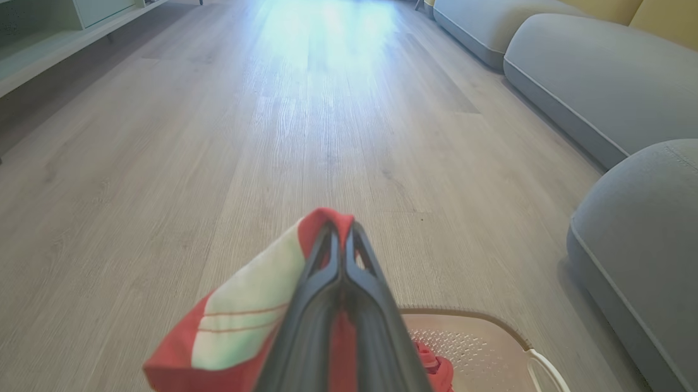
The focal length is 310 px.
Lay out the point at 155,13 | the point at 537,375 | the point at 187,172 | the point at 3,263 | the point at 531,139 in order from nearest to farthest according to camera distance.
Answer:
the point at 537,375 → the point at 3,263 → the point at 187,172 → the point at 531,139 → the point at 155,13

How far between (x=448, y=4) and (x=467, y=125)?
5.030 feet

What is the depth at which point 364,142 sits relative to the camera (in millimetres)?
1020

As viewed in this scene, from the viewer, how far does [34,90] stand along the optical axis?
1.044 m

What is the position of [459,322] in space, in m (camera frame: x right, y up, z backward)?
(0.156, -0.181, -0.436)

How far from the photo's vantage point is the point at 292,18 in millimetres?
2106

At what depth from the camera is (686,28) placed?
121.7 cm

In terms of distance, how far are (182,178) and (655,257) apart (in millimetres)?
985

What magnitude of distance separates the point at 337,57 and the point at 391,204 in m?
1.127

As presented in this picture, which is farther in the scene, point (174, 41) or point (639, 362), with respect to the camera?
point (174, 41)

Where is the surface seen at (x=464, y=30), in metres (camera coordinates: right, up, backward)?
(0.740, 1.067, -1.943)

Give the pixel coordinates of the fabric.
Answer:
[233,328]

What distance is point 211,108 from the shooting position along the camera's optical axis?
1.080 meters

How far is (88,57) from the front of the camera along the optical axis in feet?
4.241

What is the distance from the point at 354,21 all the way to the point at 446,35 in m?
0.694

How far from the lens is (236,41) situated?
5.341 feet

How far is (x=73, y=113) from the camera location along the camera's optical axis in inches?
37.88

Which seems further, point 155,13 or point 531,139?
point 155,13
